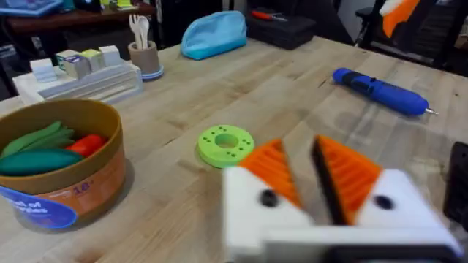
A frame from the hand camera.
**Question:** whats closer to the camera the green disc located at (224, 145) or the bucket located at (62, 197)
**Answer:** bucket

**Question:** How far does the camera sit from the blue label located at (46, 212)? I need it in inches. Number only.
**Answer:** 10.6

**Question:** To pick up the blue screwdriver located at (404, 101), how wide is it across? I need it in inches. Number only.
**Answer:** 1.7

